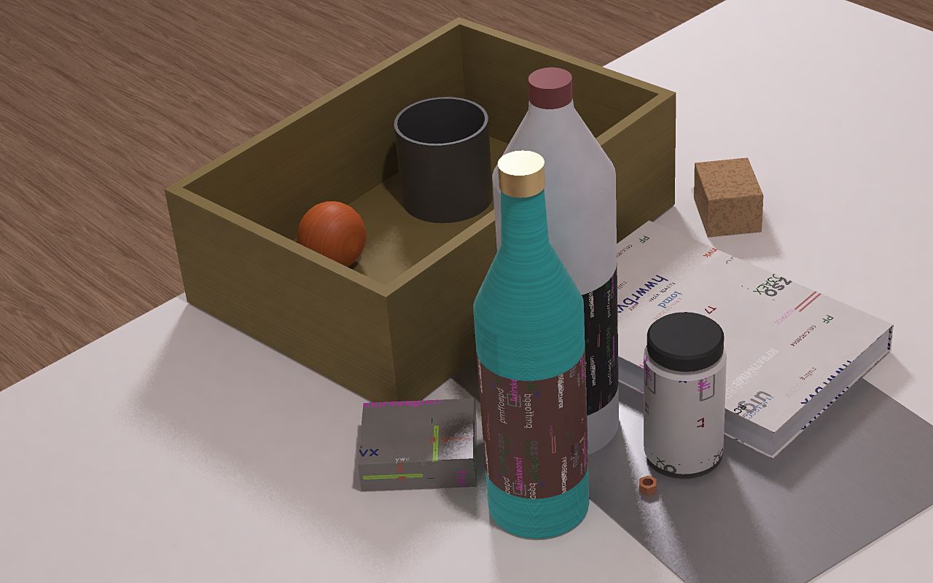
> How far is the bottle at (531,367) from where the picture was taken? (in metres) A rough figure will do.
About 1.1 meters
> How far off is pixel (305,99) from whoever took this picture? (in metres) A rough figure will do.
About 3.1 meters
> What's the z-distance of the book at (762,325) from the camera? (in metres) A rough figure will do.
About 1.4 meters
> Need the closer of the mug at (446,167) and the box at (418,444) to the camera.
The box
